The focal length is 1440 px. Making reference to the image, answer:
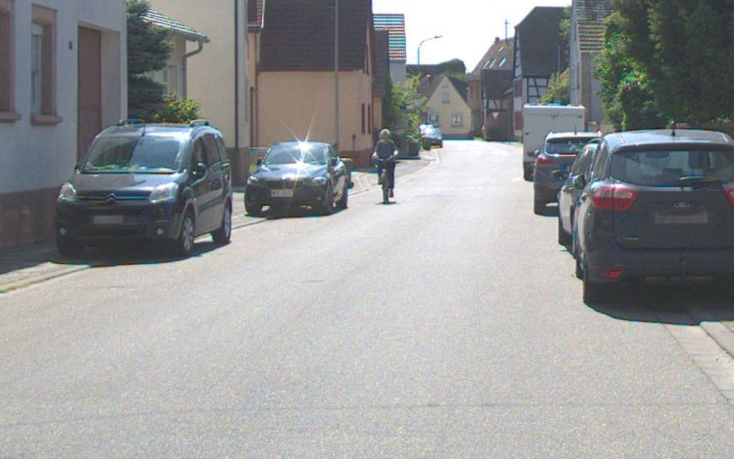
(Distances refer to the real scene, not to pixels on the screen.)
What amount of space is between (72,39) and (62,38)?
0.51 m

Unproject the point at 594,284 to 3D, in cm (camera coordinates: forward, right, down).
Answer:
(1360, 215, 50)

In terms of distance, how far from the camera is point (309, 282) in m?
15.7

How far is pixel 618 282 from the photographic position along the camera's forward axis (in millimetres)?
13673

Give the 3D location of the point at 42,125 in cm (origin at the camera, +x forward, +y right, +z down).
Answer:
(2293, -496, -154)

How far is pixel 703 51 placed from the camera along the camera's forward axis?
25.7 metres

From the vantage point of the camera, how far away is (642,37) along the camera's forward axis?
27.7 m

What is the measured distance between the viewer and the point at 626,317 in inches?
495

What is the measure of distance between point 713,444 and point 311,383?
2735 mm

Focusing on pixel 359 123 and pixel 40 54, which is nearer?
pixel 40 54

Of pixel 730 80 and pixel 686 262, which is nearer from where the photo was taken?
pixel 686 262

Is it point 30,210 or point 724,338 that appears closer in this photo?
point 724,338

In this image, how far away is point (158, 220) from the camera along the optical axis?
19.6 meters

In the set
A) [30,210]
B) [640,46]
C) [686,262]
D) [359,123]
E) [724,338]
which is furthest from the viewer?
[359,123]

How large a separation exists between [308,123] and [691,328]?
183ft

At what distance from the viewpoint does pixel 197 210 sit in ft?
68.3

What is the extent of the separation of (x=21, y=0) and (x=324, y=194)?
10.8m

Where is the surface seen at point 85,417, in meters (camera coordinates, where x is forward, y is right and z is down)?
(8.41, -1.56, 0.99)

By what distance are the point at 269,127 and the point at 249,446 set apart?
6022 centimetres

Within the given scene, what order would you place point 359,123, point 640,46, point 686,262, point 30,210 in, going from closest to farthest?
point 686,262 → point 30,210 → point 640,46 → point 359,123

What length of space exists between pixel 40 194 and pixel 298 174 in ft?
29.9

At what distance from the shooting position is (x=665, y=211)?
43.1ft

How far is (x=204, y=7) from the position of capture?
47432mm
